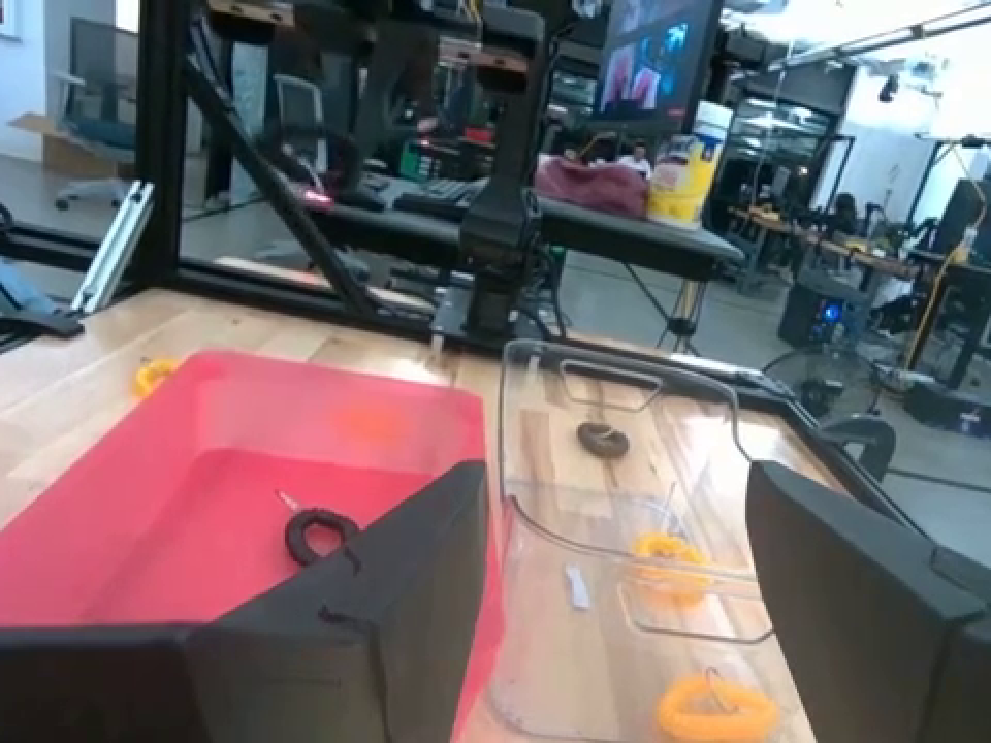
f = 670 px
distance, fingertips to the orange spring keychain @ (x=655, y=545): 0.363 metres
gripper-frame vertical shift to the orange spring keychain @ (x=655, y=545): 0.213 metres down
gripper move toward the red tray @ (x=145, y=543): 0.231 metres left, 0.150 metres down, 0.199 metres forward
